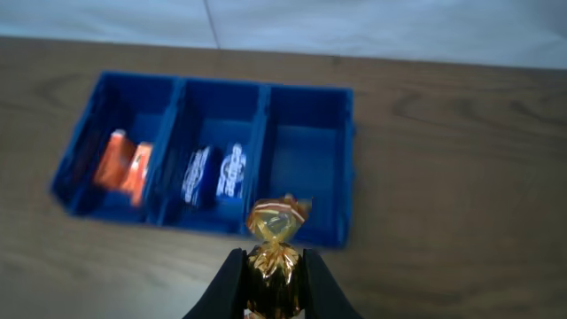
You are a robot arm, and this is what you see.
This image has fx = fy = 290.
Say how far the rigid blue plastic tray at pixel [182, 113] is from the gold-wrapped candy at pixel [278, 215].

About 10.6 inches apart.

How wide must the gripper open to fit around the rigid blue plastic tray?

6.7 inches wide.

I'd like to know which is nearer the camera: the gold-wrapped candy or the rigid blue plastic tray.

Going with the gold-wrapped candy.

